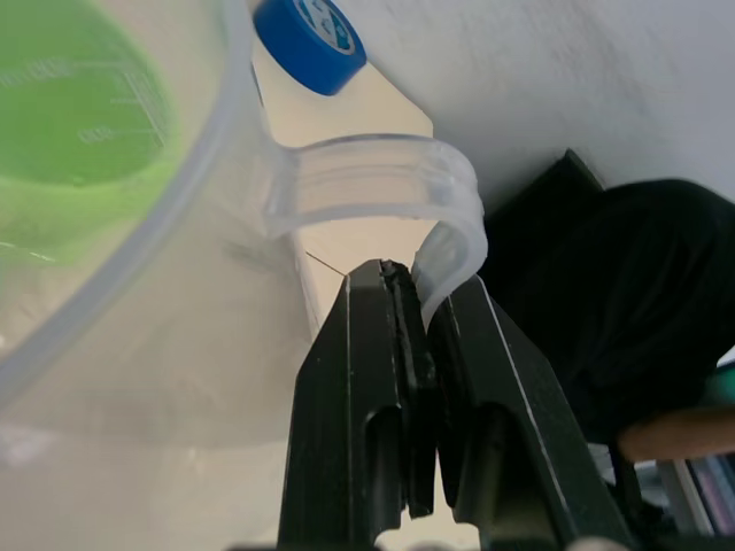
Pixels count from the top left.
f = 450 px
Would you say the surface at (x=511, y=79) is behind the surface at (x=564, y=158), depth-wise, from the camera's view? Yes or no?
No.
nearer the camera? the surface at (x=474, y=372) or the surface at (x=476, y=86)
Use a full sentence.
Between the surface at (x=474, y=372) and the surface at (x=476, y=86), the lens is nearest to the surface at (x=474, y=372).
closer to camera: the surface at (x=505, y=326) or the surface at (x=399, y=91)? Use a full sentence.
Between the surface at (x=505, y=326) and the surface at (x=399, y=91), the lens is nearest to the surface at (x=505, y=326).
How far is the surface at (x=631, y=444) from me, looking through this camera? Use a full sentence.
Looking through the camera, the surface at (x=631, y=444) is about 0.816 m away.
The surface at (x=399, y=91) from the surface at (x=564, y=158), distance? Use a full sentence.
Measured in 3D, the distance from the surface at (x=399, y=91) to the surface at (x=564, y=158) is 0.330 m.
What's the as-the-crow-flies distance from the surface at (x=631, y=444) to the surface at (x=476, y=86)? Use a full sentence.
The direct distance between the surface at (x=631, y=444) and the surface at (x=476, y=86) works out to 0.688 m.
